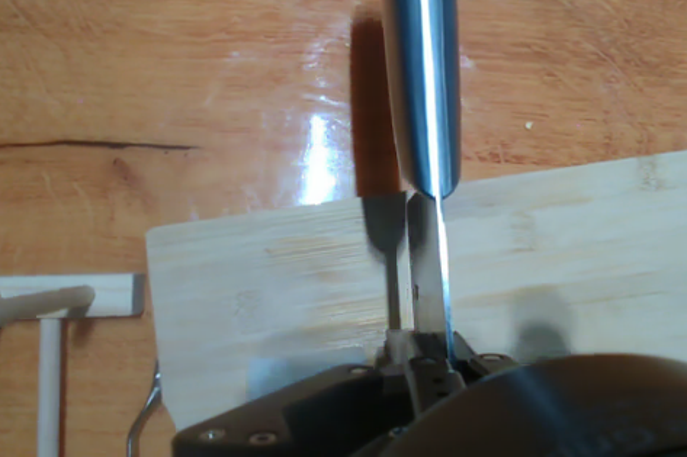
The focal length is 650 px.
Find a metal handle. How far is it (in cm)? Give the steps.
Location: (433, 131)
Edges: (387, 67), (458, 64)
Span in the image = sqrt((458 - 387)**2 + (67 - 64)**2) = 71 px
Actual span ~ 2.0 cm
Depth = focal length * actual span / span in the image = 650 * 2.0 / 71 = 18.3 cm
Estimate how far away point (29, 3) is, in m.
0.334
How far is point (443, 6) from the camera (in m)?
0.180
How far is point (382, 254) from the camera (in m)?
0.305
